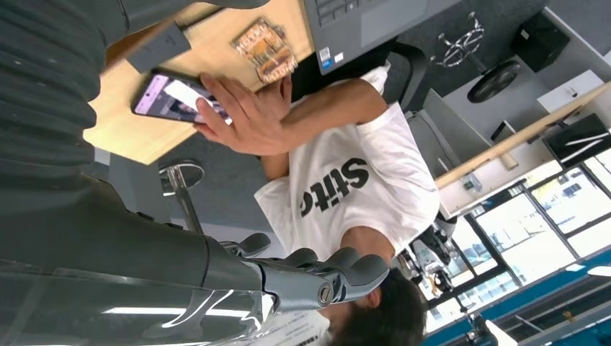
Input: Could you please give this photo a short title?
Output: Robot hand at an office desk
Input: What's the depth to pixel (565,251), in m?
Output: 5.14 m
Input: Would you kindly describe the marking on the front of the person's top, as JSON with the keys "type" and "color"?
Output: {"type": "lettering", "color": "black"}
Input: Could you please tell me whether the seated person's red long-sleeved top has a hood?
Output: The top is white and short-sleeved.
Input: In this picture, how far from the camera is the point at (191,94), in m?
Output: 0.43 m
